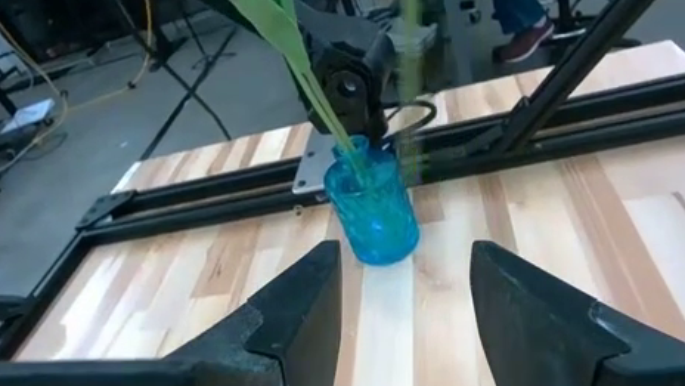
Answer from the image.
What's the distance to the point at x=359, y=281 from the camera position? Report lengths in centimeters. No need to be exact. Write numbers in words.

forty-one centimetres

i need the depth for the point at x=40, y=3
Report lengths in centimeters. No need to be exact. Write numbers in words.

four hundred forty-nine centimetres

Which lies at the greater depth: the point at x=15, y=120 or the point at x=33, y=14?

the point at x=33, y=14

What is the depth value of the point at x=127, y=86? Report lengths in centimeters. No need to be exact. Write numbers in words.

four hundred twenty-three centimetres

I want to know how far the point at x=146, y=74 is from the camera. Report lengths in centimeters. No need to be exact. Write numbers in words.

four hundred twenty-nine centimetres

